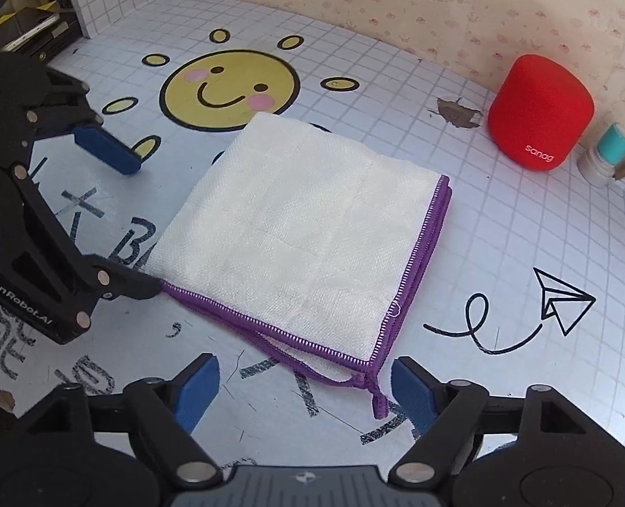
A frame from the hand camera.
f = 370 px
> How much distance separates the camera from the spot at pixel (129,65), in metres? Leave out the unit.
0.302
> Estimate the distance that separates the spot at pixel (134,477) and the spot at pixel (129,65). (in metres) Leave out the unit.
0.371
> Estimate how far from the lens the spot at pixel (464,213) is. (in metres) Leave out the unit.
0.244
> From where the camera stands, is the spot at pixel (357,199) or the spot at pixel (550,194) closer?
spot at pixel (357,199)
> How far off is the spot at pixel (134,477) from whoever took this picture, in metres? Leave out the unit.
0.046
